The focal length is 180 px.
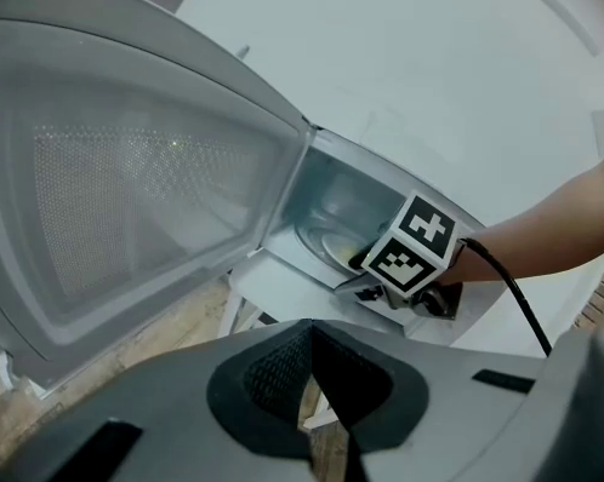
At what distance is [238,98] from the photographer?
0.11 metres

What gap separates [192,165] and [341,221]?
1.549ft

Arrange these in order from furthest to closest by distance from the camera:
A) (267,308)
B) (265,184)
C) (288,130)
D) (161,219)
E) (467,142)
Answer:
(467,142) → (267,308) → (265,184) → (288,130) → (161,219)

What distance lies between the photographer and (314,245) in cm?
36.2

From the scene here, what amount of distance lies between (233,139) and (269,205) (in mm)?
151

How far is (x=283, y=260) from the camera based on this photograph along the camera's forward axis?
35.3 cm

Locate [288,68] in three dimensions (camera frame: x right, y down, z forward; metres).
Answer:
(-0.056, -0.617, 0.499)

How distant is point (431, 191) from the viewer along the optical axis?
0.23 meters

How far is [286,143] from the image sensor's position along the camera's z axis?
21.5 cm

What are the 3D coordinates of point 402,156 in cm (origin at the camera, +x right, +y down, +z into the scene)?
(30.7, -25.8, 48.4)

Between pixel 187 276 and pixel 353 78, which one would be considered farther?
pixel 353 78

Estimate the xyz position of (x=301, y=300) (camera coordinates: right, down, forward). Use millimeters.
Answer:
(-1, 101, 300)

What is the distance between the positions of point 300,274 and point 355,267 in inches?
4.17

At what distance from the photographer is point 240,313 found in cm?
32.9

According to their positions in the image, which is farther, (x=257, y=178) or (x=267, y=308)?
(x=267, y=308)

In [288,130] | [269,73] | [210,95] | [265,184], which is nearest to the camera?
[210,95]

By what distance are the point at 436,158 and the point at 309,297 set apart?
56.0 centimetres

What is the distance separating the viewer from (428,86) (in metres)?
0.40

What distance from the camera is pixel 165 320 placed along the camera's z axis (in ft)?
1.71

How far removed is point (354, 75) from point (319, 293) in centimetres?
66.8

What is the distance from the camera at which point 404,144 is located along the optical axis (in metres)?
0.47

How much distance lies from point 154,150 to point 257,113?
93 millimetres

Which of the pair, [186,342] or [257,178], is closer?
[257,178]
